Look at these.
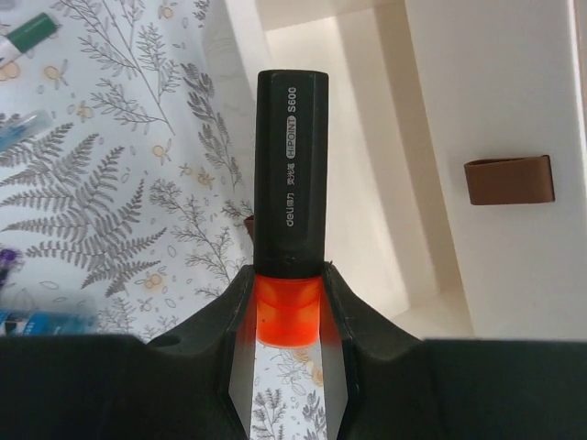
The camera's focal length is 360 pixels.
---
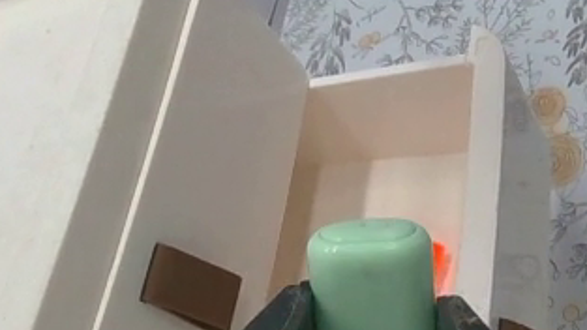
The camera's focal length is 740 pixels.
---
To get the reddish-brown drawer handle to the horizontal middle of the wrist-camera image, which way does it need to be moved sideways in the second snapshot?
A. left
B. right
B.
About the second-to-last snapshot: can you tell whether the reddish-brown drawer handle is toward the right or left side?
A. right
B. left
A.
